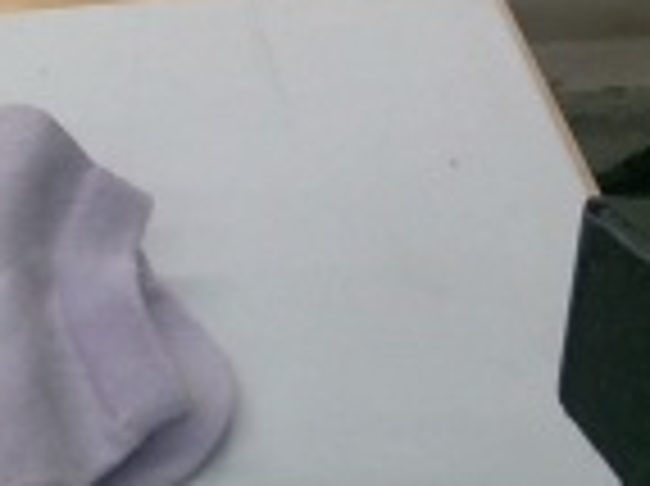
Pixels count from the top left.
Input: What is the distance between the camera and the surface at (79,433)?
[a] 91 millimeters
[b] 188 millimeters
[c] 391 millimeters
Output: [b]
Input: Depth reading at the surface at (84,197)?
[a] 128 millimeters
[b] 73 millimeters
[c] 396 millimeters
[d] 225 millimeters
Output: [d]
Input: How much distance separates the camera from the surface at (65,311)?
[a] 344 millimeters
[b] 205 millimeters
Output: [b]
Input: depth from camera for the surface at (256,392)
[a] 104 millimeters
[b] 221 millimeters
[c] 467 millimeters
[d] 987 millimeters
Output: [b]
